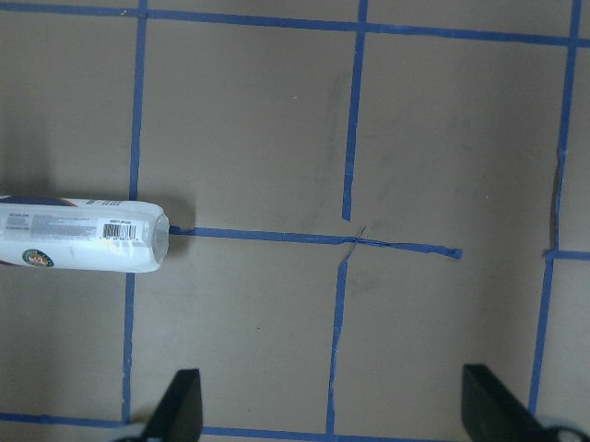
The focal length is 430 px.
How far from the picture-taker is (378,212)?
48.9cm

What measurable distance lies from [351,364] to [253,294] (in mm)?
142

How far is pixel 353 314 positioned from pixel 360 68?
28.0 centimetres

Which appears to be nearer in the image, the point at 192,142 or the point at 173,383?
the point at 173,383

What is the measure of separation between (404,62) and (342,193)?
0.529 ft

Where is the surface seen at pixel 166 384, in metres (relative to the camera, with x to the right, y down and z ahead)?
(-0.153, 0.192, 0.506)

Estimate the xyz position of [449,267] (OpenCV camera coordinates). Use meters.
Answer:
(0.177, 0.052, 0.493)

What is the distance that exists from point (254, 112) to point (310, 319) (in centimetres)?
24.6

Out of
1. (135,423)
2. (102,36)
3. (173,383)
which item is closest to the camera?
(173,383)

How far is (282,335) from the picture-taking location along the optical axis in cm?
50.1

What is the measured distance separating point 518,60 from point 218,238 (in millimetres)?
393

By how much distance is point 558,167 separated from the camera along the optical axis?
48.4 centimetres

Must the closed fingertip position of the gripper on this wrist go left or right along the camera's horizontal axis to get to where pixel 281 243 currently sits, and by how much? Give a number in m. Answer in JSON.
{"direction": "left", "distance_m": 0.029}

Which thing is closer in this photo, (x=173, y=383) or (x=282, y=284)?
(x=173, y=383)

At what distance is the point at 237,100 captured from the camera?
48.0cm

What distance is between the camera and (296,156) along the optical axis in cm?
48.5

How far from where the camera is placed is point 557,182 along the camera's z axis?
48.6 cm

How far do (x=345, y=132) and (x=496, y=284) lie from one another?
0.812ft

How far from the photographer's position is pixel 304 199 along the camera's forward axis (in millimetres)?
488

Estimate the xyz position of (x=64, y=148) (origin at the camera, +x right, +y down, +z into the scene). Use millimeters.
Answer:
(-264, -84, 485)

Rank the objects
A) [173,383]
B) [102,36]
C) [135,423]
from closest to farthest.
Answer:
[173,383]
[102,36]
[135,423]

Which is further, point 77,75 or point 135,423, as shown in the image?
point 135,423

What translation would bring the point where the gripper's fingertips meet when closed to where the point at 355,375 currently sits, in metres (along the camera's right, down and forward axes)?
(0.057, 0.122, 0.343)

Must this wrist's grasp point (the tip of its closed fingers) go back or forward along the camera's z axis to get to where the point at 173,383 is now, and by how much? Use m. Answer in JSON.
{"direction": "back", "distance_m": 0.025}

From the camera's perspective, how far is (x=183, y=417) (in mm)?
125

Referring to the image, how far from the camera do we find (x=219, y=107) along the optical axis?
48.1 cm

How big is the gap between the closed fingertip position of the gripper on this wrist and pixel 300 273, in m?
0.335
